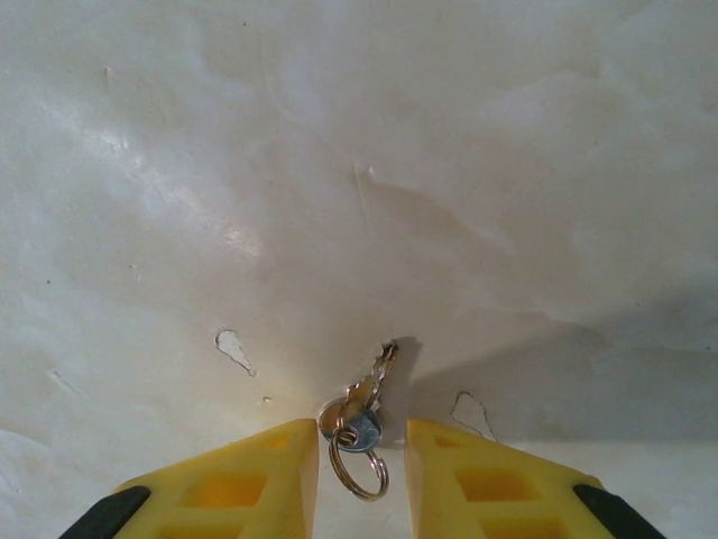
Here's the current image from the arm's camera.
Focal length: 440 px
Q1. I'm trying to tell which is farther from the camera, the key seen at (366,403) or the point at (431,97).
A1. the key seen at (366,403)

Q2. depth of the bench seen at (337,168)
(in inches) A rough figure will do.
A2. roughly 3 inches

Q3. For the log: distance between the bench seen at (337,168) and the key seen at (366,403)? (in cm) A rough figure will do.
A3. roughly 5 centimetres

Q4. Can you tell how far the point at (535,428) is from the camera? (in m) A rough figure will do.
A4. roughly 0.09 metres

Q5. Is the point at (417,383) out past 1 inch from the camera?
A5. yes

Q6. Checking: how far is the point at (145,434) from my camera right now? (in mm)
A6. roughly 104 millimetres

